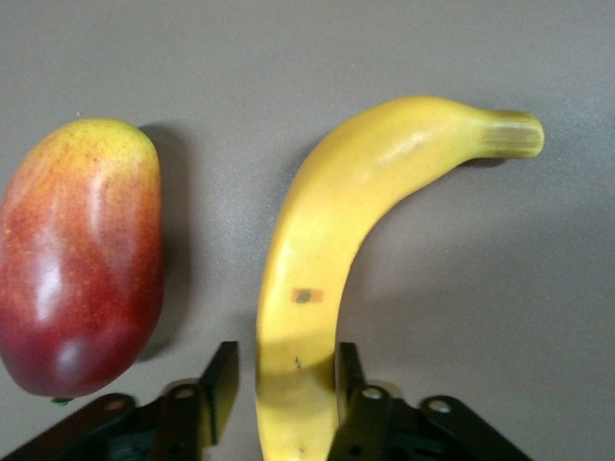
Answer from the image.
[request] Find the depth of the banana at (317, 279).
[reply] Somewhere near 5.3 inches.
[request] For this image, determine the depth of pixel (267, 116).
[reply] Its depth is about 6.7 inches.
[request] For this image, determine the depth of pixel (451, 36).
[reply] About 6.1 inches.
[request] Need depth of pixel (199, 441) from the camera.
[reply] Its depth is about 3.4 inches.
[request] Say how much deeper pixel (251, 340) sits than pixel (116, 257).
[reply] Pixel (251, 340) is 1.7 inches farther back.
[request] depth of pixel (514, 63)
[reply] Depth: 6.0 inches.
